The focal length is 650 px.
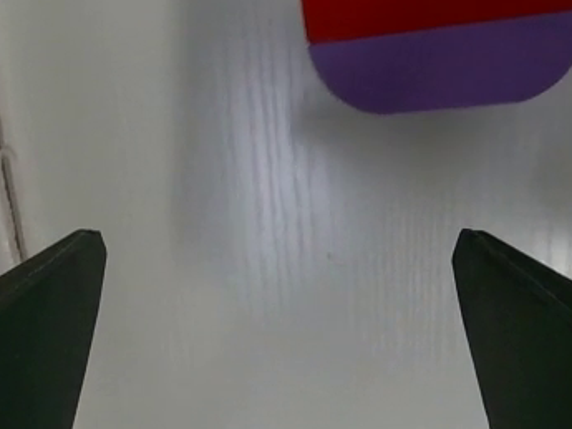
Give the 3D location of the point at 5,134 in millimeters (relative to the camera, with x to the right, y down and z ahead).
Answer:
(-101, -29, 233)

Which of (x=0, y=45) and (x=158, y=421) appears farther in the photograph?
(x=158, y=421)

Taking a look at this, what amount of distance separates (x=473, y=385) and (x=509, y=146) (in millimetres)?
75

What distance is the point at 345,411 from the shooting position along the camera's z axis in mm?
222

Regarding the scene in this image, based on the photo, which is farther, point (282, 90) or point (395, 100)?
point (282, 90)

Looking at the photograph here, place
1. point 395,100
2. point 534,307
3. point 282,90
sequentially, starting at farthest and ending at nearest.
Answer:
point 282,90 > point 395,100 > point 534,307

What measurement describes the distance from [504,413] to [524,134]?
3.15 inches

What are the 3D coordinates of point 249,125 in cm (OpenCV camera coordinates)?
(-1.1, -2.8, 19.9)

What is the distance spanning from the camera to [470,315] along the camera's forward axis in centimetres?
14.3

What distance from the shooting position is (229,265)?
0.719ft

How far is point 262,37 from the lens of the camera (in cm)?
18.8

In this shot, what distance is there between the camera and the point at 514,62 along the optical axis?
0.139 m

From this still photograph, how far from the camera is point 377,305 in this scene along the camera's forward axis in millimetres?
205

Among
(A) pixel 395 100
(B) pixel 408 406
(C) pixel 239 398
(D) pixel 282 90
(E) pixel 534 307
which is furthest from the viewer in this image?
(C) pixel 239 398

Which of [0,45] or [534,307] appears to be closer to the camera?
[534,307]

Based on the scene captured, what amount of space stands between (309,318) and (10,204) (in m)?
0.119

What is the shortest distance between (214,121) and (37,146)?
7.1 cm

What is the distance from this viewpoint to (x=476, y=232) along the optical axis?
0.150m

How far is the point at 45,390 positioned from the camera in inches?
4.65

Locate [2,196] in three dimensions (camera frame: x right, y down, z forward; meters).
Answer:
(-0.104, -0.007, 0.240)

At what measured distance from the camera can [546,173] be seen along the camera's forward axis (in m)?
0.174

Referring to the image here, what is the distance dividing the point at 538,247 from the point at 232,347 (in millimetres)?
106

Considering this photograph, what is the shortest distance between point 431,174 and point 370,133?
0.83 inches
